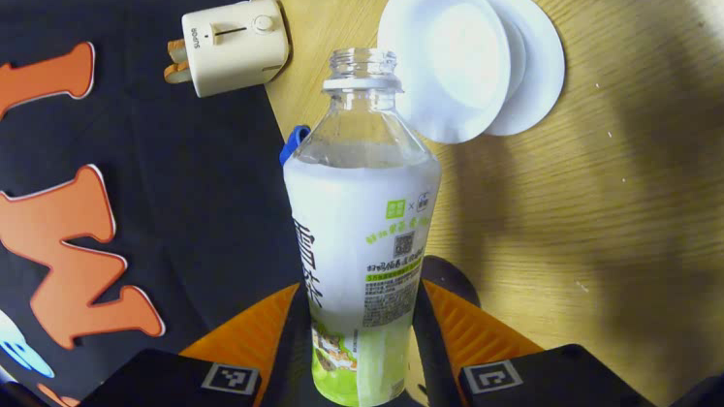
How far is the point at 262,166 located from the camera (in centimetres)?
53.0

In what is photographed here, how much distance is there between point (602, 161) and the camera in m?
0.115

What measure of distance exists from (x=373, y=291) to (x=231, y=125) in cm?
51.2

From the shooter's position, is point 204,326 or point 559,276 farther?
point 204,326

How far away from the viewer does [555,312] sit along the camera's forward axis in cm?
17.3

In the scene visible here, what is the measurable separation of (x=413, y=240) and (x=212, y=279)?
471 mm

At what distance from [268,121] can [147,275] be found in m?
0.391

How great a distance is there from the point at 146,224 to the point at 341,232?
488 millimetres

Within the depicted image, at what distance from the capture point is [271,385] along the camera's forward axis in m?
0.078

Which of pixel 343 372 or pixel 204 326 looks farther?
pixel 204 326

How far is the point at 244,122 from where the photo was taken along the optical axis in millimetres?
523

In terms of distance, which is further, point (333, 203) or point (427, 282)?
point (427, 282)

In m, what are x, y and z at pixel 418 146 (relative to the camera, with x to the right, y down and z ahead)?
(0.019, -0.021, 0.100)

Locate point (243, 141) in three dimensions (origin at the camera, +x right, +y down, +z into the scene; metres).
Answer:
(-0.214, -0.121, 0.520)

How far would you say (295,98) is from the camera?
0.444 m

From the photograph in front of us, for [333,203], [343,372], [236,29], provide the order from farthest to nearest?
[236,29]
[343,372]
[333,203]

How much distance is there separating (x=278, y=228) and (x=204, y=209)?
13.3 cm

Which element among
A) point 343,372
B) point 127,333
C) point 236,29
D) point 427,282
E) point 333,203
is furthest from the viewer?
point 127,333

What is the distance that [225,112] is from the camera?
0.507 meters

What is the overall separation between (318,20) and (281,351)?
35.2cm

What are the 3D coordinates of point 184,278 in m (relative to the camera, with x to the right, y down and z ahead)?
(-0.292, 0.154, 0.447)

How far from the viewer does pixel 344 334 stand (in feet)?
0.375

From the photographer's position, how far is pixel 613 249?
0.124 metres
